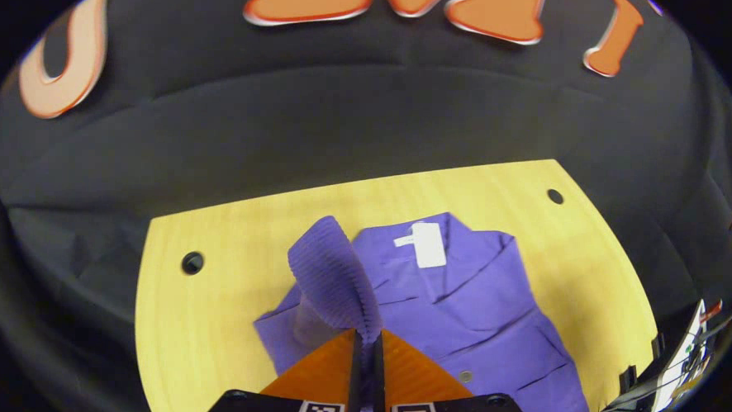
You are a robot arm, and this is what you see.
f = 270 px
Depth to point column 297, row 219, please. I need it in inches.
Maybe 21.0 in.
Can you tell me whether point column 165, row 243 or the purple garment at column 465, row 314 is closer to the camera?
The purple garment at column 465, row 314 is closer.
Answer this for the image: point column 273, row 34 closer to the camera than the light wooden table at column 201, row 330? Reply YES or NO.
YES
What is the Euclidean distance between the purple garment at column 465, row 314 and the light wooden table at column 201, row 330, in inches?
Just about 18.4 in.
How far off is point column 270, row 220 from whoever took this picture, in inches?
It's roughly 20.8 in from the lens.
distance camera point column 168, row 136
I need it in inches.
12.2 in, roughly.
